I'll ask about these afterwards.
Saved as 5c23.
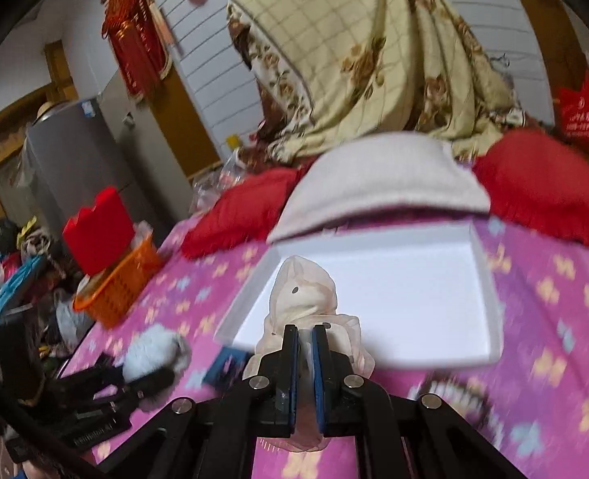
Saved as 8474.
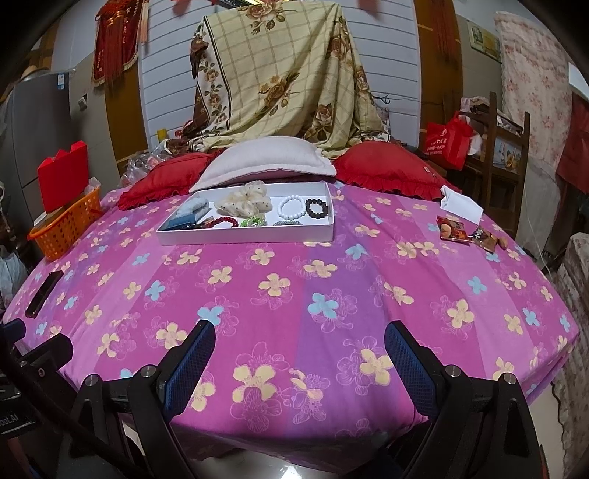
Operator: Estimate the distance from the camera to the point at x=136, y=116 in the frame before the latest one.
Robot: The depth is 1.351 m.
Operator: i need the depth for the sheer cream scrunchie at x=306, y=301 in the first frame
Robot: About 0.132 m.
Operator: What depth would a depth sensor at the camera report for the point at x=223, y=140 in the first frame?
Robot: The camera is 1.288 m from the point at x=223, y=140 in the first frame.
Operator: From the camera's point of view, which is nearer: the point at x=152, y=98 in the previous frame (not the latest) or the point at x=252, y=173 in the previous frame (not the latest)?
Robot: The point at x=252, y=173 in the previous frame (not the latest) is closest.
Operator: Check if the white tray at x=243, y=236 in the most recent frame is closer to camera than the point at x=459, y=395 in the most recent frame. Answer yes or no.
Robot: No.
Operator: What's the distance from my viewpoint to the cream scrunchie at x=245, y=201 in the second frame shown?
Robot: Roughly 0.452 m.
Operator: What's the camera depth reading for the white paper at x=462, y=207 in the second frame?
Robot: Somewhere near 0.445 m.
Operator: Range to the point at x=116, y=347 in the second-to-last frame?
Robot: Close to 0.435 m.
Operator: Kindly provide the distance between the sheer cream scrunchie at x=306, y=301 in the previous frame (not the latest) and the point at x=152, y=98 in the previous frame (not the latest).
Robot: Close to 1.641 m.
